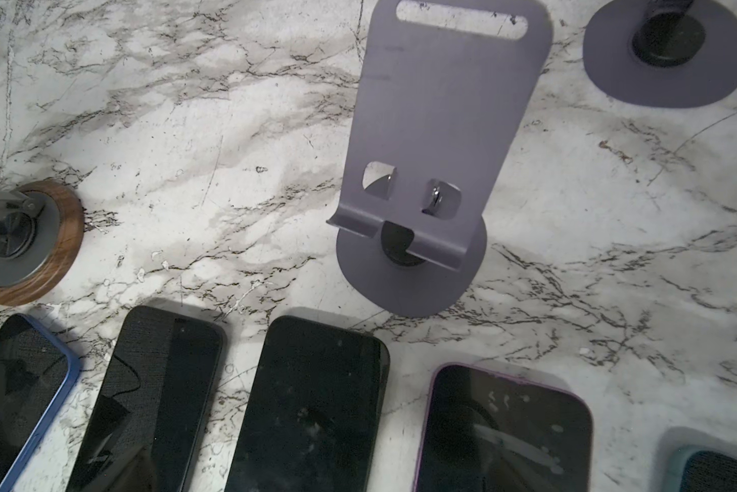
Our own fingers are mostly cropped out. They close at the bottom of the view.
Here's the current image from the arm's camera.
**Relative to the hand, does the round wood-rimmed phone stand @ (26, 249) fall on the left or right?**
Confirmed: left.

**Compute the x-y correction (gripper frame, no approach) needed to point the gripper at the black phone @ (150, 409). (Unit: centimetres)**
Move 10.3 cm to the left and 6.7 cm down.

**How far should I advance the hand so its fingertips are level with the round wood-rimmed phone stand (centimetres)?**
Still 16.7 cm.

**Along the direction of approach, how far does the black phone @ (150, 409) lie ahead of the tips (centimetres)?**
About 8.5 cm.

